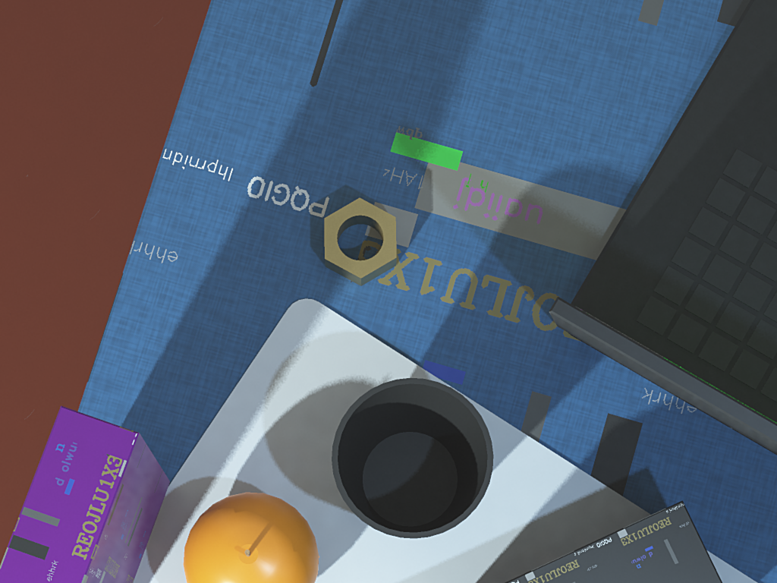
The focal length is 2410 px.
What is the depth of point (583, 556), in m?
1.198
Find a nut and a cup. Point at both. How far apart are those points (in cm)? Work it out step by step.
Nut: pixel (348, 219), depth: about 129.9 cm
Cup: pixel (412, 458), depth: about 128.4 cm
Offset across the image: about 13.2 cm
Depth offset = 129.9 - 128.4 = 1.5 cm
Total distance = sqrt(offset across the image^2 + depth offset^2) = sqrt(13.2^2 + 1.5^2) = 13.3 cm
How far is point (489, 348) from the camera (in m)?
1.302
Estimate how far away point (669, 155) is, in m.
1.313
